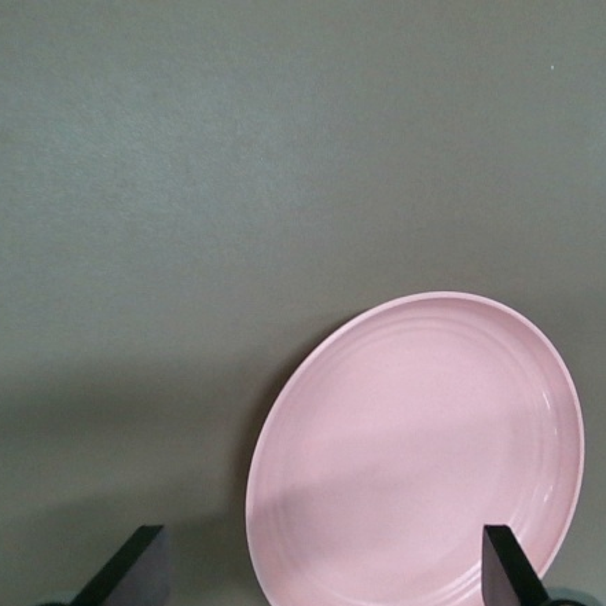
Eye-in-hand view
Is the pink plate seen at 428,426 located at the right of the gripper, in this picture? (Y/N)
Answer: Y
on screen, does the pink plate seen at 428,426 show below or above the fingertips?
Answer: above
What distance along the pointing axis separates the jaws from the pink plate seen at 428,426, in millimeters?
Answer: approx. 132mm
